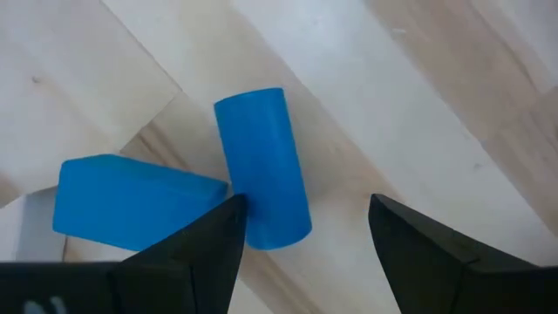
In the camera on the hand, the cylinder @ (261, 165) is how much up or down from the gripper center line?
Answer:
I'd say 0.6 in up.
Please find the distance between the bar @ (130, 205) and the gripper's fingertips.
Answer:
Looks like 2.8 in.
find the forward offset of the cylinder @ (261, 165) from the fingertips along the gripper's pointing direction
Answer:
That'd be 0.2 in.
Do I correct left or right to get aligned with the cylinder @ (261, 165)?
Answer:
That's left.
